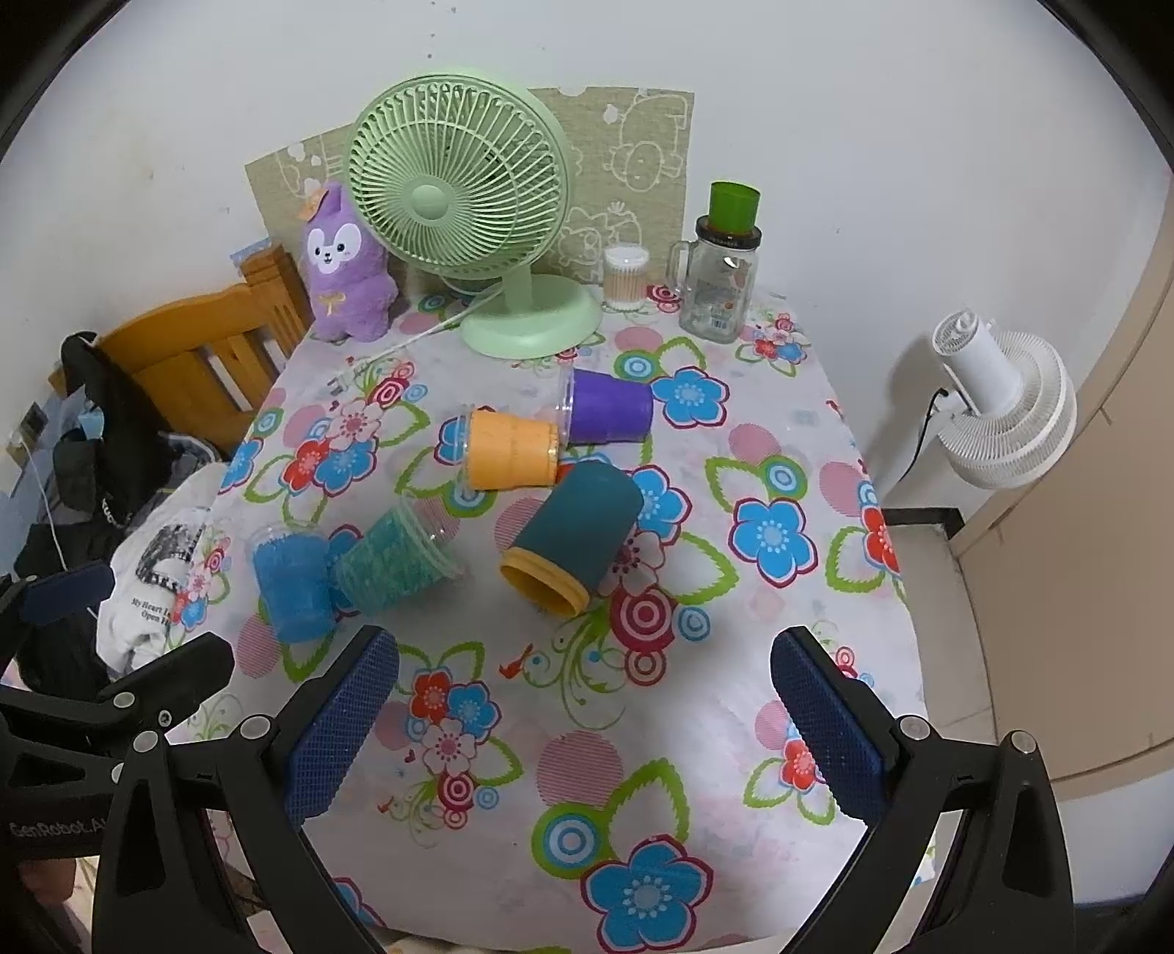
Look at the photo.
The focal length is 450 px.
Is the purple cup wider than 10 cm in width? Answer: No.
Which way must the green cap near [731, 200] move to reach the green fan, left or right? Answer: Left.
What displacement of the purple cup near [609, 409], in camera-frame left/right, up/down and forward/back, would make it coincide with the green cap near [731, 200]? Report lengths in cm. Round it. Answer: Right 13 cm, up 22 cm and back 1 cm.
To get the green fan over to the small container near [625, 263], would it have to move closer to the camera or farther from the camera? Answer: Farther.
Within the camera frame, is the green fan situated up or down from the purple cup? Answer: Up.
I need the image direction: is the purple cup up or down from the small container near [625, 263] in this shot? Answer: Down.
